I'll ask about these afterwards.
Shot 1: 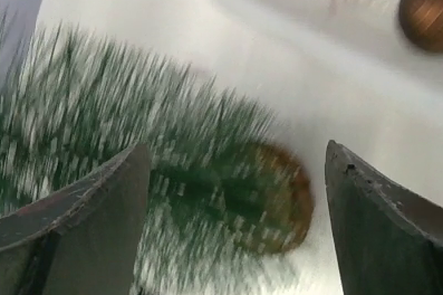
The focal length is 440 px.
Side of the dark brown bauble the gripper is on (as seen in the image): left
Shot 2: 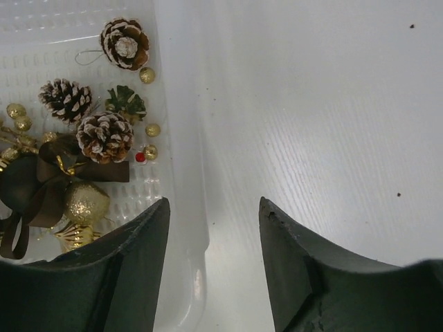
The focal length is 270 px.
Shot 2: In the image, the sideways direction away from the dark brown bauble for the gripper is right.
